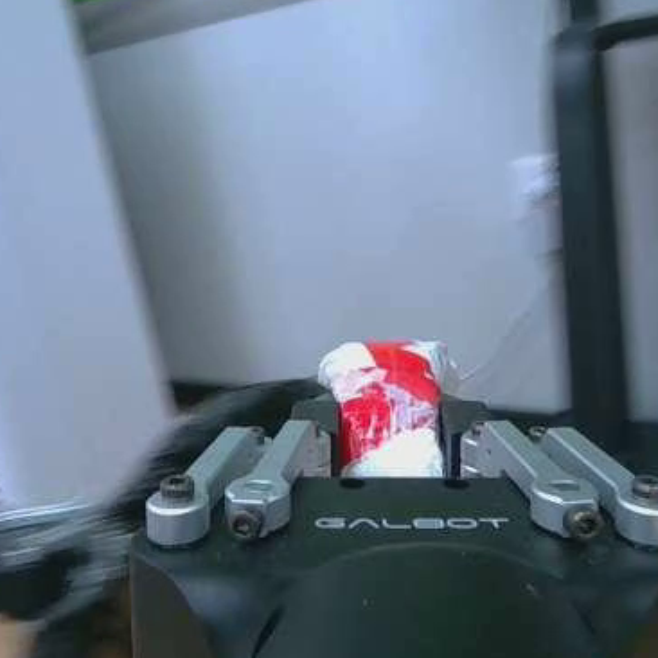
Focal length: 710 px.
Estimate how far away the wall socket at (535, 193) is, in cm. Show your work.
Physical size ≈ 12.0 cm
Opposite edges: (534, 155), (538, 254)
Size in pixels = √((538 − 534)² + (254 − 155)²) = 99 px
Depth = focal length × physical size / size in pixels = 710 × 12.0 / 99 = 86.1 cm
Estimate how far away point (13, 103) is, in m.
0.697
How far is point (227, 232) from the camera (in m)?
1.081
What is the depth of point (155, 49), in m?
1.025
